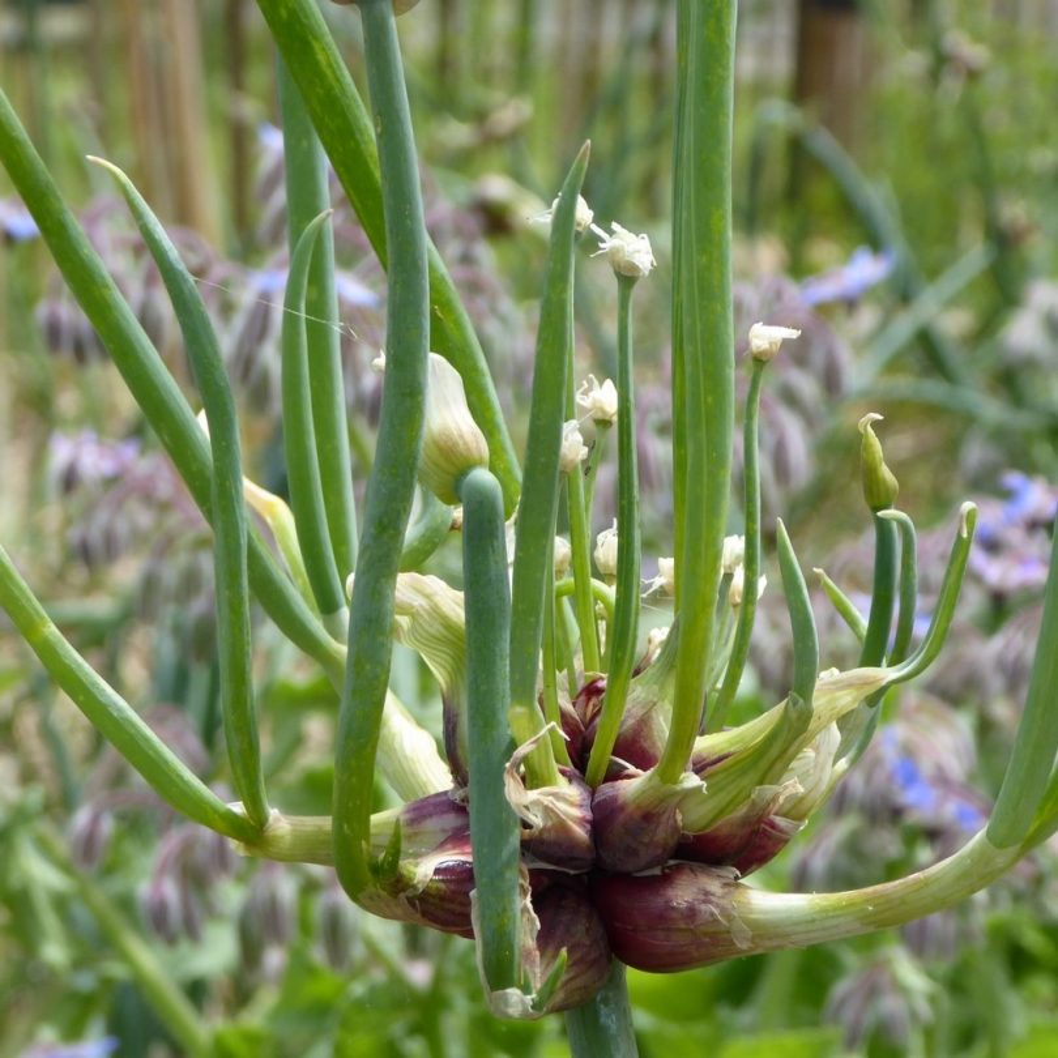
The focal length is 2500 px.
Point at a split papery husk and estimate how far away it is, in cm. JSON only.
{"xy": [440, 651], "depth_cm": 38.8}
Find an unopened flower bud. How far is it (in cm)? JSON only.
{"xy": [448, 432], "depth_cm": 35.0}
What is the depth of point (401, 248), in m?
0.34
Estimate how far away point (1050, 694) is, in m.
0.34
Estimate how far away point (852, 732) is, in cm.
39.7
